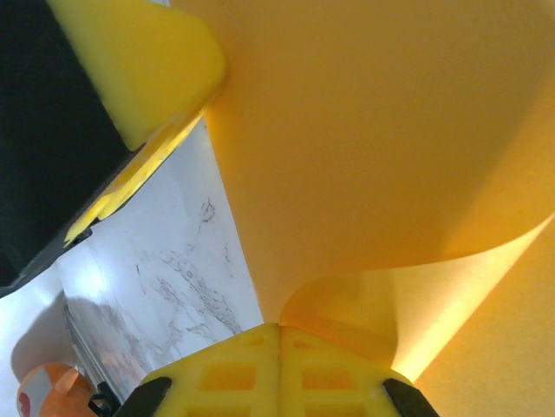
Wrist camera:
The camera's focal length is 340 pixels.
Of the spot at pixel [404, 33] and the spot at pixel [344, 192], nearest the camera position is the spot at pixel [404, 33].
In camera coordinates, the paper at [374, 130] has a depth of 7.4 cm.
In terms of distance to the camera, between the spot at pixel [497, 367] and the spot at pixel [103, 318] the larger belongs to the spot at pixel [103, 318].
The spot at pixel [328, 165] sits 8.6 cm from the camera.
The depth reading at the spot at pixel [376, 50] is 6.9 cm.
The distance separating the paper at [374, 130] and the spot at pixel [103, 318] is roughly 37.5 cm.
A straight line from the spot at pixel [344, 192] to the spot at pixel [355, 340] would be 4.1 cm long.
